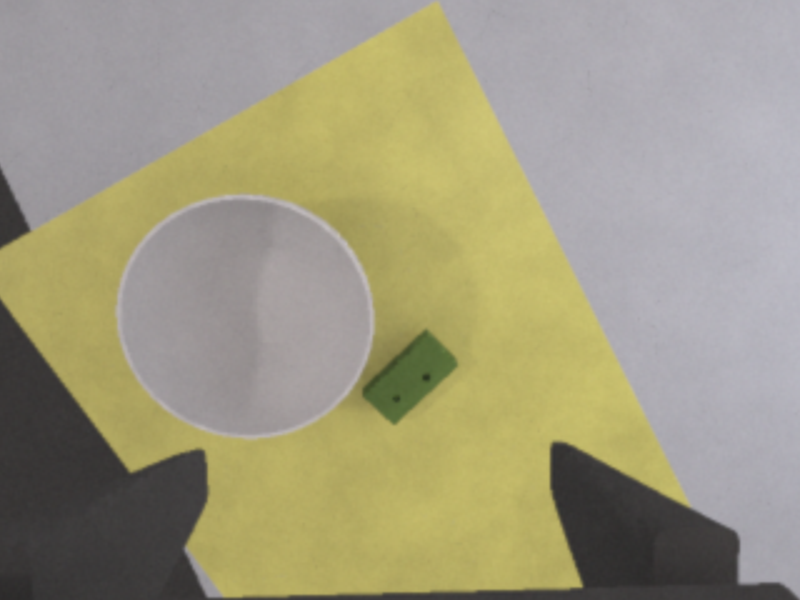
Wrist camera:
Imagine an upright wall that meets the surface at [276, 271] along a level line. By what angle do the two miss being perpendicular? ~0 deg.
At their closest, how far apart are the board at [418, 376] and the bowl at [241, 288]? ~4cm.
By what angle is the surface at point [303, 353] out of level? ~41 deg.
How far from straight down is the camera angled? ~13 deg.
